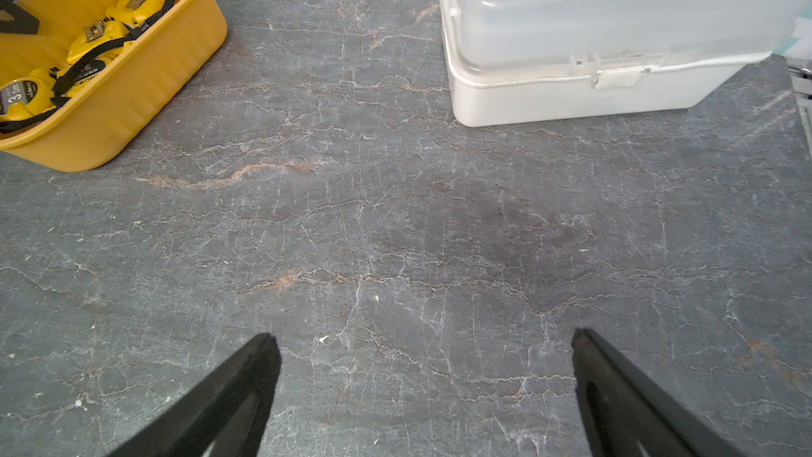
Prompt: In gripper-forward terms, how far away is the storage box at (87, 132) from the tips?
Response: Around 0.195 metres to go.

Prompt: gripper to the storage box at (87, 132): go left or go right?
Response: I'd say left.

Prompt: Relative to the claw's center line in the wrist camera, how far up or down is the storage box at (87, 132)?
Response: Offset is 0.008 metres up.

